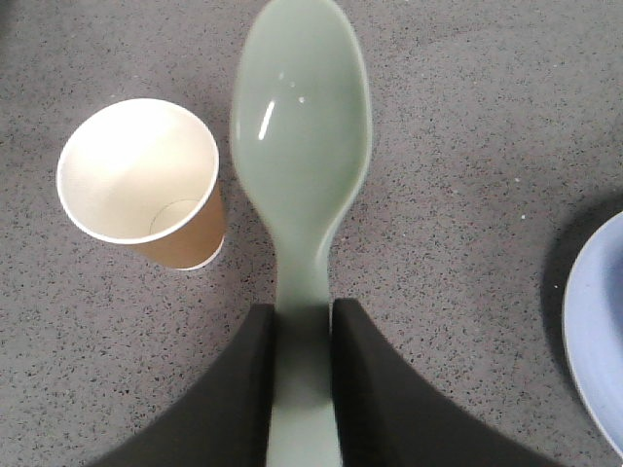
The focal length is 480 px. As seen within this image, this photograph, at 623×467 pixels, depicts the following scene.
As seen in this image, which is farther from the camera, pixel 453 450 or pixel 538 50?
pixel 538 50

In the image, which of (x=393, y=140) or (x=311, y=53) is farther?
(x=393, y=140)

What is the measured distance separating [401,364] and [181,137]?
0.24 metres

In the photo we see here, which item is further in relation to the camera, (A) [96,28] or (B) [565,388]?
(A) [96,28]

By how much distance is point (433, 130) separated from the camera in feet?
1.40

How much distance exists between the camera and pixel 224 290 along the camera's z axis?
37.6cm

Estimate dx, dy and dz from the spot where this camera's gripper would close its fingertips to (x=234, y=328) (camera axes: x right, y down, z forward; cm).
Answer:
(-5.1, 5.8, 24.5)

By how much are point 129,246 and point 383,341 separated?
0.20m

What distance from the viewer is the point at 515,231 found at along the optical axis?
39.4cm

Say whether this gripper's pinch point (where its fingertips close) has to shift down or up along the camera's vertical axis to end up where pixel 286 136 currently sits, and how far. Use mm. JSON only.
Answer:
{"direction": "up", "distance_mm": 52}

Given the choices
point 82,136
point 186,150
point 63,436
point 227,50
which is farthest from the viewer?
point 227,50

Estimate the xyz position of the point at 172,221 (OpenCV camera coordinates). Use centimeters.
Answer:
(-10.5, 0.7, 39.2)

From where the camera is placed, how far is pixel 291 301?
0.384 ft

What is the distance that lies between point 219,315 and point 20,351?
148 millimetres

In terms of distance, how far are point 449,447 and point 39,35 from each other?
0.52 m

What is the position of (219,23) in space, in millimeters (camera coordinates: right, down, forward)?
(-80, -184, 469)

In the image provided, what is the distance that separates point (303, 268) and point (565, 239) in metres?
0.34

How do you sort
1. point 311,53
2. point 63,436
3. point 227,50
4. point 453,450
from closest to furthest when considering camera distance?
point 453,450 → point 311,53 → point 63,436 → point 227,50

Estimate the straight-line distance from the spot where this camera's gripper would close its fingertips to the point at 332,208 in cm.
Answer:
3.4

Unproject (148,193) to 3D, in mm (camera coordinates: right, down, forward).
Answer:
(-112, -14, 354)

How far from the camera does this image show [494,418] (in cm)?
34.5

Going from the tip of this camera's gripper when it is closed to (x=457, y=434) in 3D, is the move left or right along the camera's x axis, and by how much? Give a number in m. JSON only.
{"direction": "right", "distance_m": 0.021}

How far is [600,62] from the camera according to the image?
1.496 feet

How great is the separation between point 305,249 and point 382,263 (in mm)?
270

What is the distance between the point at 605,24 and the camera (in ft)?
1.55

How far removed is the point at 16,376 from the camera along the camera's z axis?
1.156 feet

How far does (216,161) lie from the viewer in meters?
0.27
